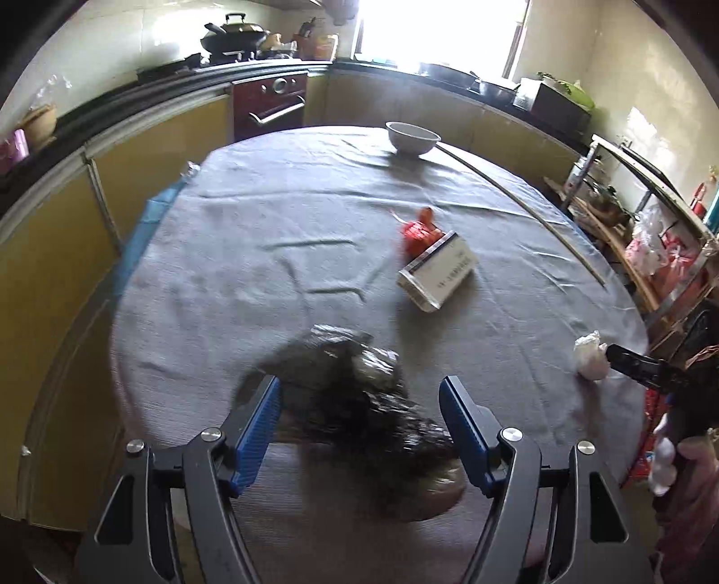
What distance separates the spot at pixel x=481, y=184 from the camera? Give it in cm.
50 cm
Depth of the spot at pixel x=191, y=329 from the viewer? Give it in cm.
20 cm
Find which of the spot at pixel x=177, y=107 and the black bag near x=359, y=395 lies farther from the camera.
the spot at pixel x=177, y=107
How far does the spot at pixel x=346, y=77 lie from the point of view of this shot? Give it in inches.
43 in
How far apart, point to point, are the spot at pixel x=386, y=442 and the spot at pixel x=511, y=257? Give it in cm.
32 cm
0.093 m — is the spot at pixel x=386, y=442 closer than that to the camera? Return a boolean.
false
